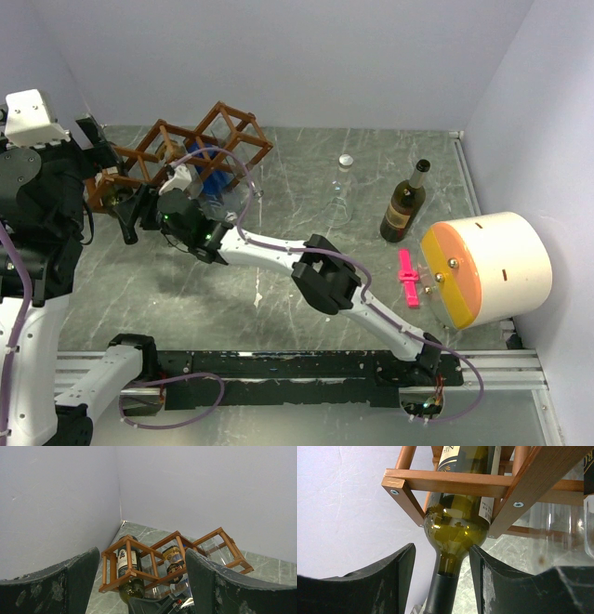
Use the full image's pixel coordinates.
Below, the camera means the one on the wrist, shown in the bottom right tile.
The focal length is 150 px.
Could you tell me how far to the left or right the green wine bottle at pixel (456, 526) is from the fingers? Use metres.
0.013m right
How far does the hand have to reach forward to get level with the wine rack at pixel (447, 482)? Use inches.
1.0in
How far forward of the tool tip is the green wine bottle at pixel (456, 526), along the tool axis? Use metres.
0.015m
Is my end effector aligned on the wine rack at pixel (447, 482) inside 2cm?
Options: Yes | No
No
